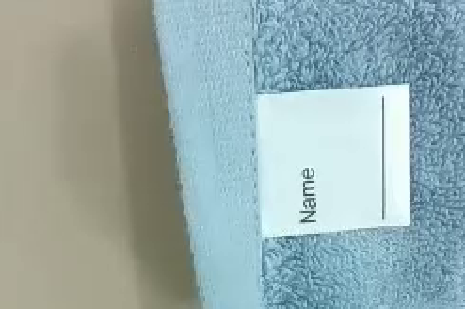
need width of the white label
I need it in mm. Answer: 32mm
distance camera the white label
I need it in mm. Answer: 139mm
